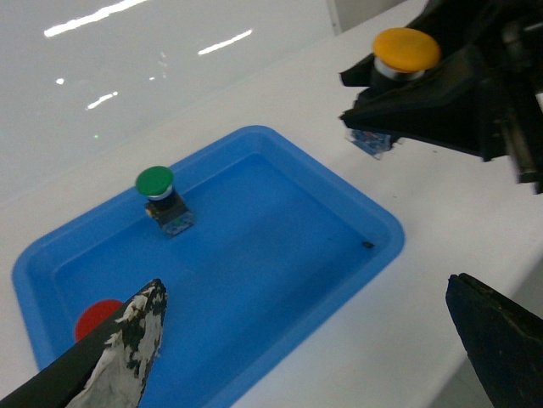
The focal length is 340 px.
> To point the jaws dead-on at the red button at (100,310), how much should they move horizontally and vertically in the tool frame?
14.2 centimetres to the left, 12.3 centimetres down
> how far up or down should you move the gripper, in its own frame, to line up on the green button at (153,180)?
7.5 centimetres down
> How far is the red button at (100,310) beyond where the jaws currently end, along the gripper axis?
approx. 10.4 centimetres
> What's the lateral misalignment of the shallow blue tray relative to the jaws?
1.4 centimetres to the left
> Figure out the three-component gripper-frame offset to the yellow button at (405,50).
6.1 centimetres to the right, 5.1 centimetres up, 13.0 centimetres forward
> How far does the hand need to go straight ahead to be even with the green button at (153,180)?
approx. 22.8 centimetres
